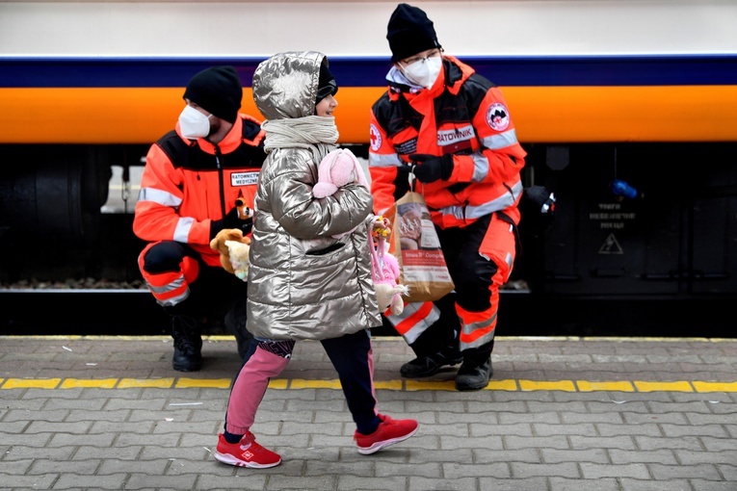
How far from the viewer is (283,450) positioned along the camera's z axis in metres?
3.84

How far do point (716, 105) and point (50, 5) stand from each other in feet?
10.5

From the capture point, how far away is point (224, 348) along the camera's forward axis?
516 centimetres

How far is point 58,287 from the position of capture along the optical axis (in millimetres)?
5777

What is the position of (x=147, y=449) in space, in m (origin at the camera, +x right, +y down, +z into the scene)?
(-0.80, 0.74, 3.85)

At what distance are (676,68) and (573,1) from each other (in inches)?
22.7

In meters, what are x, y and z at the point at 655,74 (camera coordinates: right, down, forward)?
(1.35, -0.80, 5.01)

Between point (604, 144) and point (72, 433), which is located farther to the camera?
point (604, 144)

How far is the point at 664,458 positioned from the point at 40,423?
2.33m

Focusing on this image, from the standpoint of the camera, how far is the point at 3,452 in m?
3.80

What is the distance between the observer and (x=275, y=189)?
3385mm

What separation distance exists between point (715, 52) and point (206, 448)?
299 cm

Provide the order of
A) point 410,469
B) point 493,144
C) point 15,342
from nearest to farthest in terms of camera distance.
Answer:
point 410,469, point 493,144, point 15,342

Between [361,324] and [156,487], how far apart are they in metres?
0.86

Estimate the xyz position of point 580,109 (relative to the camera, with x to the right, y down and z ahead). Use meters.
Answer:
(1.00, -0.64, 5.04)

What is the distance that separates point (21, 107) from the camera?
16.9 feet

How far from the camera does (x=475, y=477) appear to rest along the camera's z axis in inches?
141

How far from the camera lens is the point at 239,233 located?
4215 mm

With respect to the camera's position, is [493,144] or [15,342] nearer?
[493,144]

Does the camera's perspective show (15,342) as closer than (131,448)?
No

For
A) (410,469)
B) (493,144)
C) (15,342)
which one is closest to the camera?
(410,469)

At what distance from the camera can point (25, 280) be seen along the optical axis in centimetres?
585

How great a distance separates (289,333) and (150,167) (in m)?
1.54
